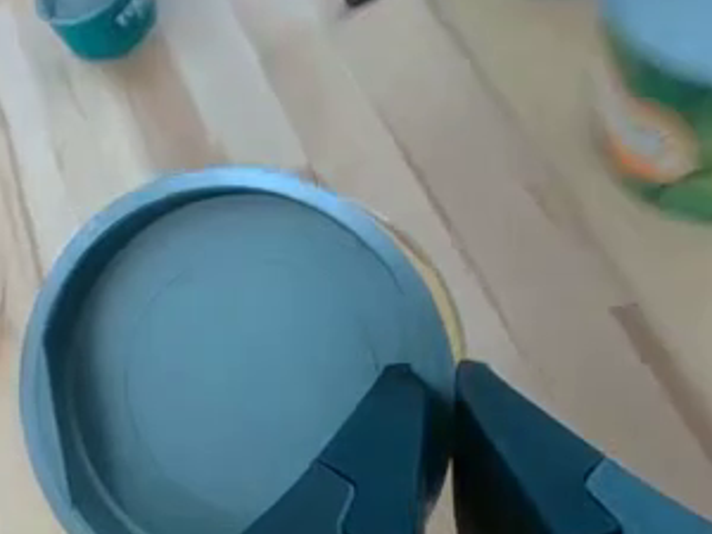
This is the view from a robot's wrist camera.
Query: Camera distance of the grey-topped can at (226,378)?
Options: 1 inch | 2 inches | 3 inches | 5 inches
Result: 5 inches
Query: How far does the surface at (554,447) lie from the point of view of this shot?
Options: 3 inches | 1 inch
Result: 3 inches
Query: I'm checking: the surface at (205,129) further than 40 inches from the camera?
Options: Yes | No
Result: No
Query: With the surface at (435,369) as zero, what's the depth of the surface at (395,20)?
Options: 13 inches | 6 inches | 9 inches | 4 inches
Result: 13 inches
Query: Would you say the surface at (644,404) is behind the surface at (174,430), depth-wise, from the camera's view?
Options: No | Yes
Result: Yes
Query: how far the surface at (27,468) from the grey-topped can at (226,378)
Options: 12 inches | 6 inches
Result: 12 inches
Query: From this vantage point, how far off is the surface at (27,468)?
Options: 10 inches | 15 inches | 7 inches
Result: 15 inches
